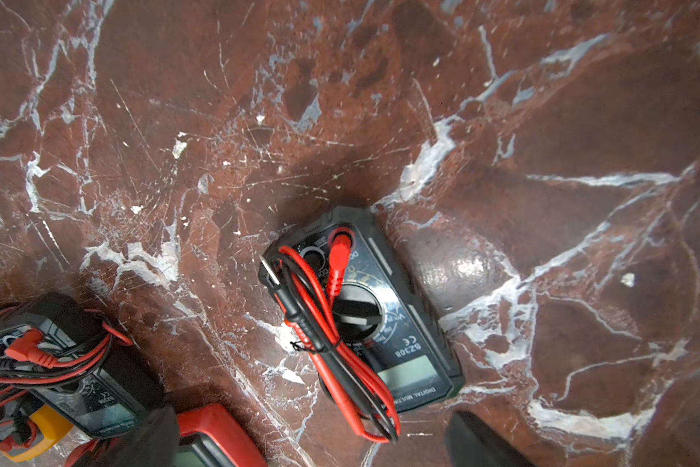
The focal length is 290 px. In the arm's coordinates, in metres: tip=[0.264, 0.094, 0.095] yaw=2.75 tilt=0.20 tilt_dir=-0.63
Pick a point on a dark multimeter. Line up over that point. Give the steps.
Dark multimeter: at (385, 323)
Going straight down, the gripper lands at: (329, 338)
Offset right in the image ~ 0.026 m
Offset up in the image ~ -0.002 m
Image right, in the arm's axes = (cos(yaw), sin(yaw)) = (cos(2.75), sin(2.75)) = (-0.924, 0.382)
Image up, in the arm's axes = (-sin(yaw), cos(yaw)) = (-0.382, -0.924)
Move = offset right * image right + offset up * image up = 0.026 * (-0.924, 0.382) + (-0.002) * (-0.382, -0.924) = (-0.023, 0.012) m
Target = tip + move = (0.264, 0.094) + (-0.023, 0.012) = (0.241, 0.106) m
Distance to move = sqrt((-0.023)**2 + 0.012**2) = 0.026 m
Lined up to begin with (within 0.02 m)? 0.026 >= 0.02, so no
